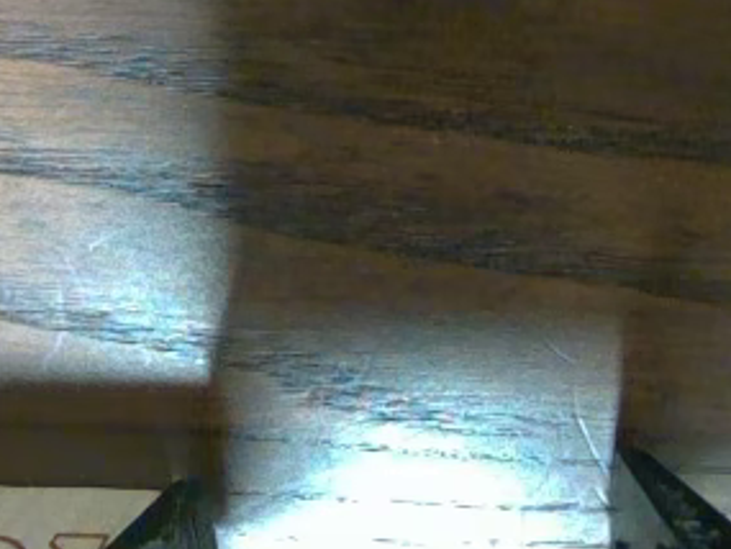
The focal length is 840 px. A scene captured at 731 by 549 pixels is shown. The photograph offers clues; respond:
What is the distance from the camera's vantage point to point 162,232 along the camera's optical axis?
3.48 inches

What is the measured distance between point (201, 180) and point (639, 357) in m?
0.05

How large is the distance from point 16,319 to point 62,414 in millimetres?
13

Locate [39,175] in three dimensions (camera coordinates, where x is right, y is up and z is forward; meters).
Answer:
(-0.034, 0.010, 0.087)

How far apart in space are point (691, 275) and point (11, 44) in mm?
72

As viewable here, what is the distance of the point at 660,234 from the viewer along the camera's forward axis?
8.4cm

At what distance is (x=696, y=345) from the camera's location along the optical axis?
3.47 inches

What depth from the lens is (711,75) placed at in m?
0.08

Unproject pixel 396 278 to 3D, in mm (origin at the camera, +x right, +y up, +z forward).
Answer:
(3, 0, 88)

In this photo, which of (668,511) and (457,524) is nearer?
(668,511)

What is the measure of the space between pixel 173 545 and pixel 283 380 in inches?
0.84

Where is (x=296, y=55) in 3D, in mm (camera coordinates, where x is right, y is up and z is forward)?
(-7, 21, 80)

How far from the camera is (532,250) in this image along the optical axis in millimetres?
86

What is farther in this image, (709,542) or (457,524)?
(457,524)

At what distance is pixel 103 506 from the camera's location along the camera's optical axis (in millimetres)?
99

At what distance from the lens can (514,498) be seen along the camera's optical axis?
0.320ft

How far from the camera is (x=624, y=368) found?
0.295 feet

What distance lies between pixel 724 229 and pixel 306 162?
0.140 feet

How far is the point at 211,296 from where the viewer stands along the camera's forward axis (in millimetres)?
91
